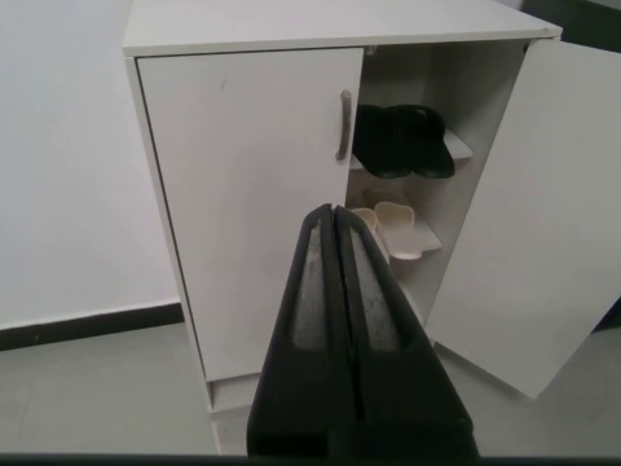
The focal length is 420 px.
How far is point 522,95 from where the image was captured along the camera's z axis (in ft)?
1.883

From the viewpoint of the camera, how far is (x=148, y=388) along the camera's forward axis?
0.945m

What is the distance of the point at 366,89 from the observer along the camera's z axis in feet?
2.658

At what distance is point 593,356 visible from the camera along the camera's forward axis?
3.574 ft

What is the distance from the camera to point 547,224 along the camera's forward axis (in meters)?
0.638

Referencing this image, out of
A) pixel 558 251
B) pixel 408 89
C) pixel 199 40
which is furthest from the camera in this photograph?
pixel 408 89

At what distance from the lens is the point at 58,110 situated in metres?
0.689

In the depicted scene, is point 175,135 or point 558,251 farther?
point 558,251

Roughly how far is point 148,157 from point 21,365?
2.641 feet

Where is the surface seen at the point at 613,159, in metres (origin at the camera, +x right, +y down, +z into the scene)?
(0.381, -0.092, 0.545)

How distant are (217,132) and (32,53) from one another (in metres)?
0.386

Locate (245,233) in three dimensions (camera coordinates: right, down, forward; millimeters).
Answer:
(-91, 1, 586)

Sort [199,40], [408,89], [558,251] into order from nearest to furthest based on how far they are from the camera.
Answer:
[199,40] → [558,251] → [408,89]

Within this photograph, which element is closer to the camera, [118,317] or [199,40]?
[199,40]

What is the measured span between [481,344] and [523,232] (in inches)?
10.73

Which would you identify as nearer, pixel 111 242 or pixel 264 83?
pixel 264 83

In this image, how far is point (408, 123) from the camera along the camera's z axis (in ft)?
2.358

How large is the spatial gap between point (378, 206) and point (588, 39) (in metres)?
0.425

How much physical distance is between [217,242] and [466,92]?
466 mm

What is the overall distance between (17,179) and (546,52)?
2.792 feet

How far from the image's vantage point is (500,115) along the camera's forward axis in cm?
62.5

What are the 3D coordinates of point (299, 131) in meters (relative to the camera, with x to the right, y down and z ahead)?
(-0.014, -0.120, 0.509)

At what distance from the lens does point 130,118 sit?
28.31 inches
